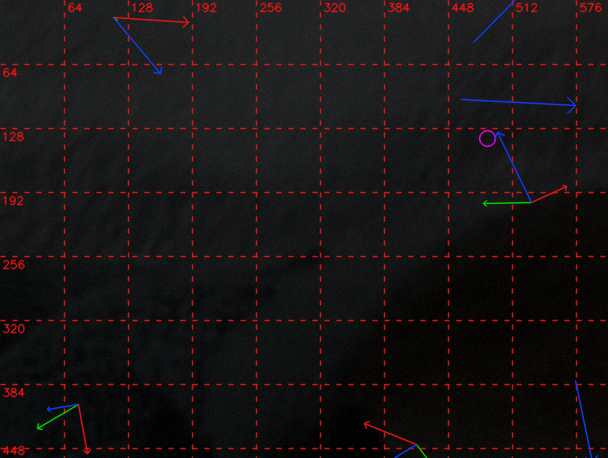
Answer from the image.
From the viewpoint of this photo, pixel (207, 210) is 12 inches away.
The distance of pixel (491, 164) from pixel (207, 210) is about 3 inches.
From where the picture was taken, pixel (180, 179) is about 12 inches away.
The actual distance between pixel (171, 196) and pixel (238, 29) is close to 2 inches.
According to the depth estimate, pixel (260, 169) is 11 inches from the camera.
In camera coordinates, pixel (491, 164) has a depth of 11 inches.
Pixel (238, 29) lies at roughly 11 inches from the camera.
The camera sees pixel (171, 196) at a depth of 12 inches.
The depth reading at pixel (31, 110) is 12 inches.
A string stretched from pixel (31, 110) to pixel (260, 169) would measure 3 inches.
